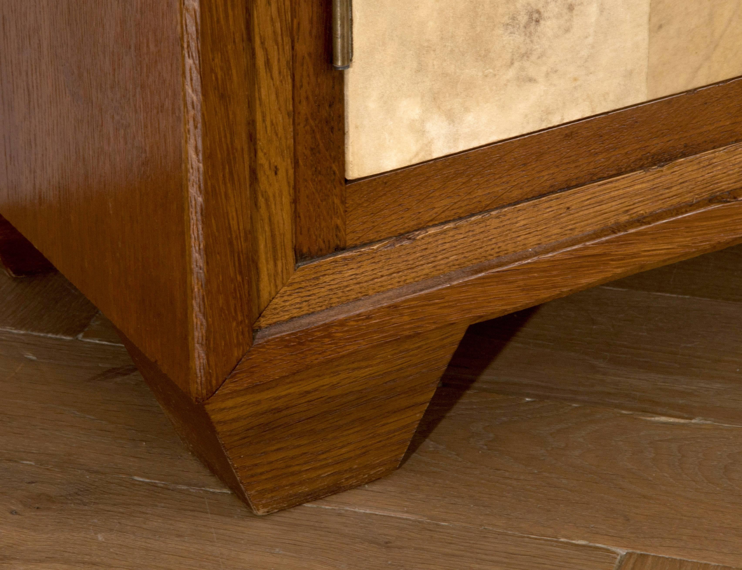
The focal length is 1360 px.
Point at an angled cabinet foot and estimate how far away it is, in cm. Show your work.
Position in the image: (310, 419)
Endpoints: (191, 446), (435, 389)
Size in pixels = sqrt((435 - 191)**2 + (446 - 389)**2) = 251 px
Actual size ~ 12.0 cm
Distance = focal length * actual size / size in pixels = 1360 * 12.0 / 251 = 65.0 cm
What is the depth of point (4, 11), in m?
0.672
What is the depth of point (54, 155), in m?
0.662
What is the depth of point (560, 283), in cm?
66.1
